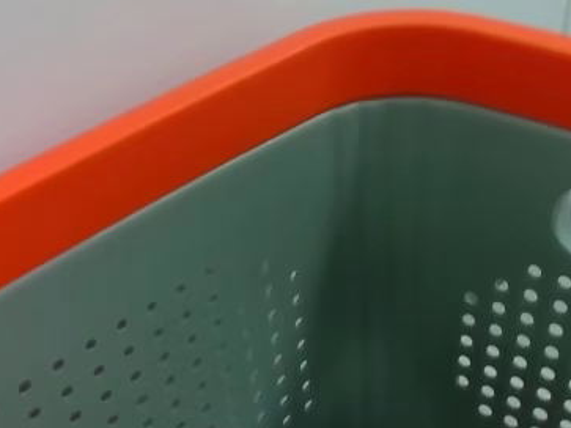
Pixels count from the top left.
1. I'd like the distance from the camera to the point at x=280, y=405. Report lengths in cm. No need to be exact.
33 cm
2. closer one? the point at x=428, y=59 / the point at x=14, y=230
the point at x=14, y=230
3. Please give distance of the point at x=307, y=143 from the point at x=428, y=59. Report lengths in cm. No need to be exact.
4 cm
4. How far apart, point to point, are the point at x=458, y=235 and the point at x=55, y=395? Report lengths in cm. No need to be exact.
13 cm
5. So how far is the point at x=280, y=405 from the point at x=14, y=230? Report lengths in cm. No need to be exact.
14 cm
